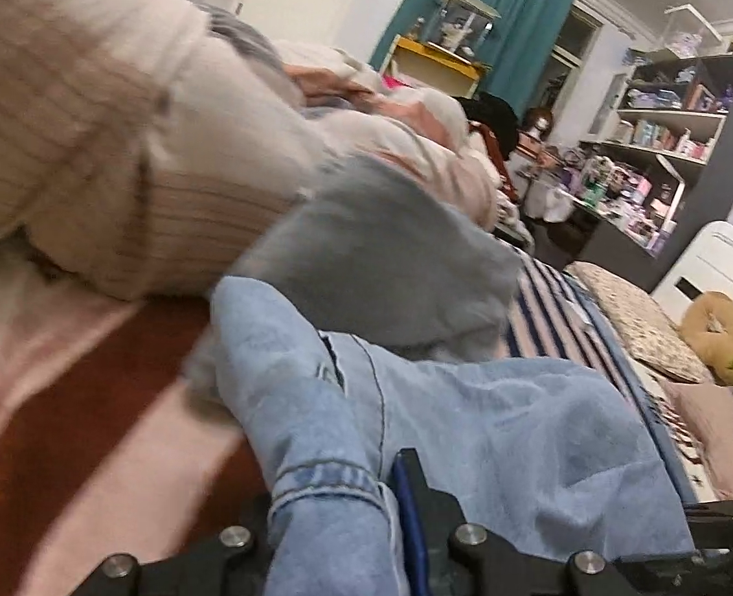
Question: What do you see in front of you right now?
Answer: A gripper is holding a light blue denim item over a bed with piled clothes and striped bedding, with cluttered shelves and a desk in the background of a tilted bedroom view.

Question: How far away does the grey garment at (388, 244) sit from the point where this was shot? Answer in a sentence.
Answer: It's 0.230 meters away.

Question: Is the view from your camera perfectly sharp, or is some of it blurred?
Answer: Some of it is blurred

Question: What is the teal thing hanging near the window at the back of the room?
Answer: A curtain

